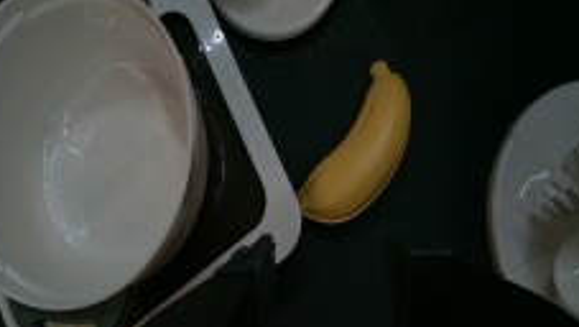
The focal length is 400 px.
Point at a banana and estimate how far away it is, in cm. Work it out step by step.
Pixel: (355, 172)
Edges: (346, 140), (394, 168)
Apparent size = √((394 - 346)² + (168 - 140)²) = 56 px
Physical size ≈ 3.1 cm
Depth = focal length · physical size / apparent size = 400 · 3.1 / 56 = 22.1 cm
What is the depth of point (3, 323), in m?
0.256
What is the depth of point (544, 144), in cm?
24.1
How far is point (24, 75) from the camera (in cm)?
21.3
